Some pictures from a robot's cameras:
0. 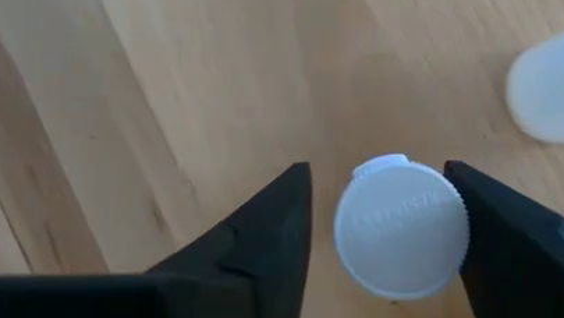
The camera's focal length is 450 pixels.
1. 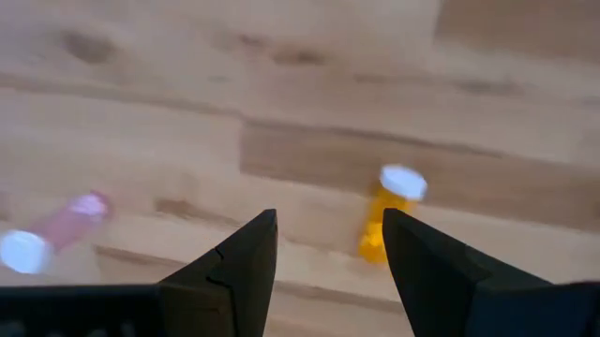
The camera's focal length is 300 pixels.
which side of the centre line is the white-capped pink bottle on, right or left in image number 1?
left
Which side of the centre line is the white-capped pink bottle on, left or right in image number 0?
right
